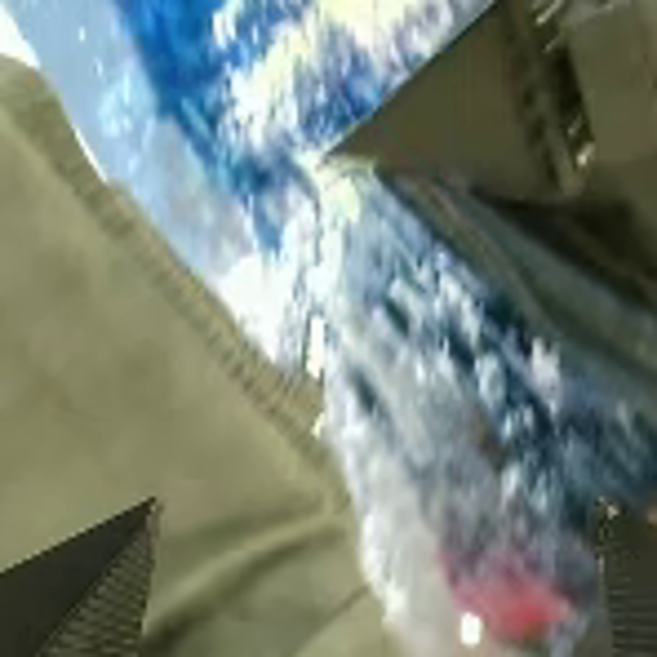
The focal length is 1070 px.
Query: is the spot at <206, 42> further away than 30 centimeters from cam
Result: Yes.
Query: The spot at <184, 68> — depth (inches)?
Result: 18.5 inches.
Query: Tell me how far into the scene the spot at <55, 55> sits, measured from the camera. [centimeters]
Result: 42.5 centimeters.
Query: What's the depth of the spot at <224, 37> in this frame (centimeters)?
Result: 49.1 centimeters.
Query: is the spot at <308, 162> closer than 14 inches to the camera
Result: No.
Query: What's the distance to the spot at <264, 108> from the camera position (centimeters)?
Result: 49.1 centimeters.
